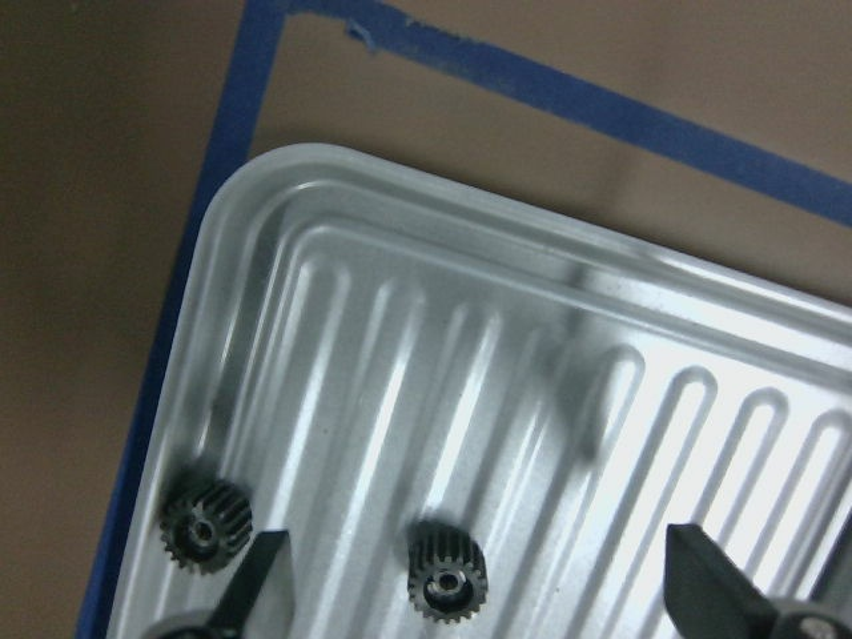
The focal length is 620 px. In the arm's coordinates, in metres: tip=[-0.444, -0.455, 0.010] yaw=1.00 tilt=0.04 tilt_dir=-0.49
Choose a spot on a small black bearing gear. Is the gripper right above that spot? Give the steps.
Small black bearing gear: pixel (205, 525)
Going straight down, the gripper lands at: (471, 523)
Gap right in the picture ≈ -0.070 m
Gap up in the picture ≈ 0.006 m
Picture right, in the arm's axes = (cos(yaw), sin(yaw)) = (cos(1.00), sin(1.00)) = (0.540, 0.841)
Picture up, in the arm's axes = (-sin(yaw), cos(yaw)) = (-0.841, 0.540)
Move = gap right × picture right + gap up × picture up = -0.070 × (0.540, 0.841) + 0.006 × (-0.841, 0.540) = (-0.043, -0.056) m
Target = tip + move = (-0.444, -0.455) + (-0.043, -0.056) = (-0.487, -0.511) m
Length of the move = √((-0.043)² + (-0.056)²) = 0.071 m
Lined up (within 0.02 m)? 0.071 ≥ 0.02, so no
